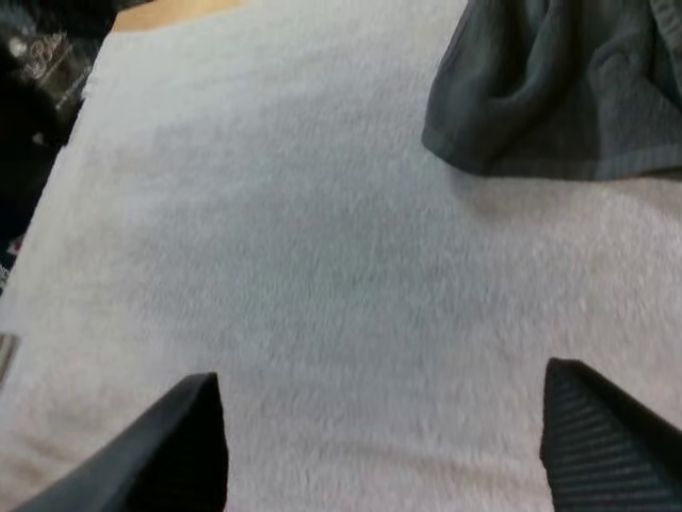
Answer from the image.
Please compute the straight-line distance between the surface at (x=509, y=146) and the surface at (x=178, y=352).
about 13.7 inches
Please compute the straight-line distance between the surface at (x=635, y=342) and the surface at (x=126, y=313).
about 19.0 inches
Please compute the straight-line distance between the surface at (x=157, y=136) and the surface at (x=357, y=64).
about 10.4 inches
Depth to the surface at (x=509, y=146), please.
about 19.1 inches
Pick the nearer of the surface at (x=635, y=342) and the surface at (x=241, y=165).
the surface at (x=635, y=342)
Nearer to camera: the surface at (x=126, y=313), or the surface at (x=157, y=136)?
the surface at (x=126, y=313)
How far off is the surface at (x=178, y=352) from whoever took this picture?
about 23.9 inches
